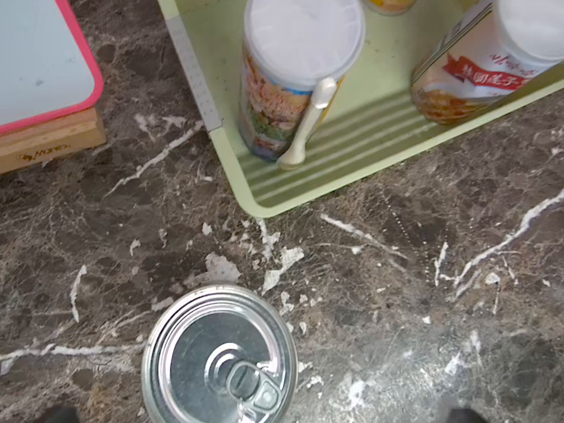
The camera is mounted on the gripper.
how much farther is the surface at (45, 98) compared to the surface at (217, 347)
Report lengths in metres. Round it. Just the number. 0.04
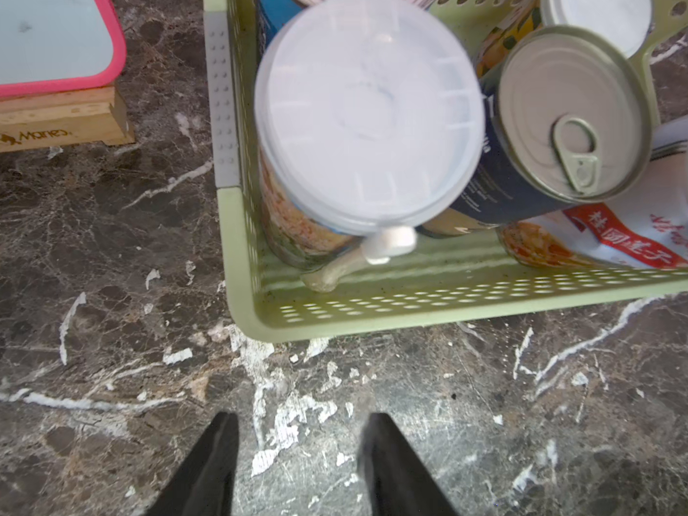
how much farther is the surface at (670, 188) compared to the surface at (263, 67)
Report lengths in metres. Round it. Just the number. 0.07
